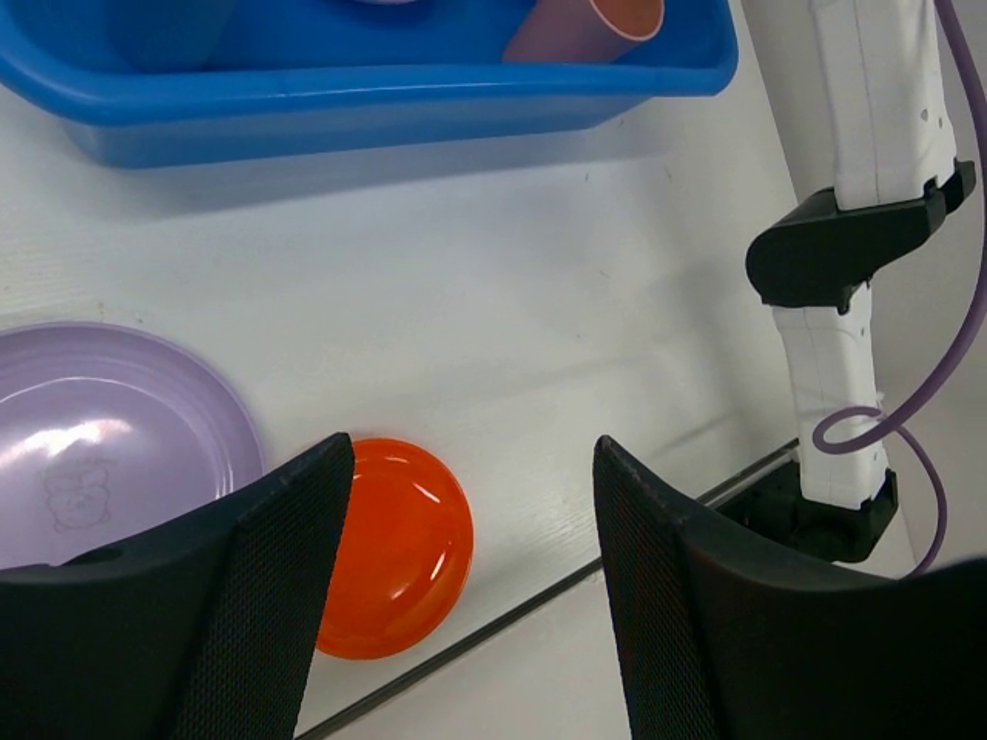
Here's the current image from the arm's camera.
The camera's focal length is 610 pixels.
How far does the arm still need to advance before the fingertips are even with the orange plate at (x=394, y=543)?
10.2 centimeters
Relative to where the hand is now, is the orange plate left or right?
Left
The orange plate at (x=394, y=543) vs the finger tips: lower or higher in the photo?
Lower
